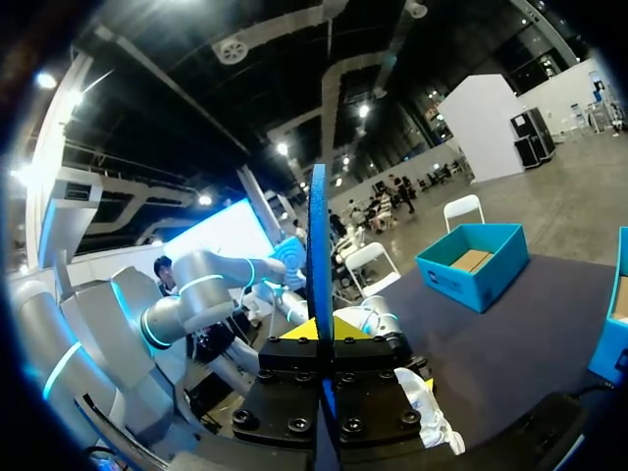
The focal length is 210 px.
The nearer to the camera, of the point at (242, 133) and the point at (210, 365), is the point at (210, 365).
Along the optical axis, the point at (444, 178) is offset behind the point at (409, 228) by 1.18 m.
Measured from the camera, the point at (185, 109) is 3.14 m away.
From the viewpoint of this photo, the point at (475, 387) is 0.27 m away.
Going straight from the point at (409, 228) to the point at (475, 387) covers 5.11 m.
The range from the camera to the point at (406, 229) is 5.11 m.
